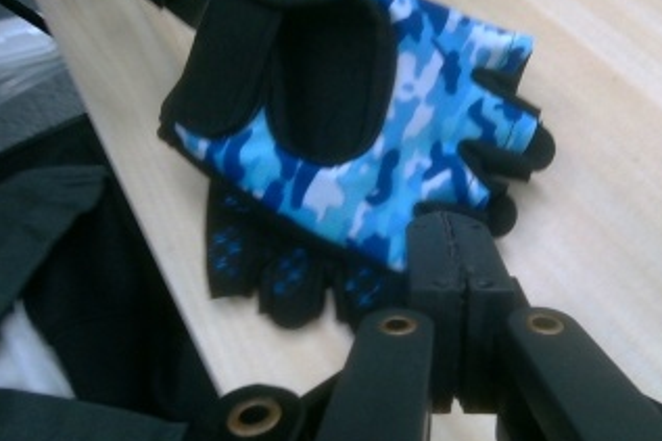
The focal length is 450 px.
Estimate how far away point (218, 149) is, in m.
0.137
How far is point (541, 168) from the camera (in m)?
0.152
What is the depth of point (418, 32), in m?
0.141
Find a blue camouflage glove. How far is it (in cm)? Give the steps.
Location: (347, 109)
Endpoints: (173, 92), (513, 219)
Size in the image = √((513 - 173)² + (219 - 92)²) = 363 px
Physical size ≈ 11.5 cm
Distance from the camera = focal length × physical size / size in the image = 450 × 11.5 / 363 = 14.3 cm
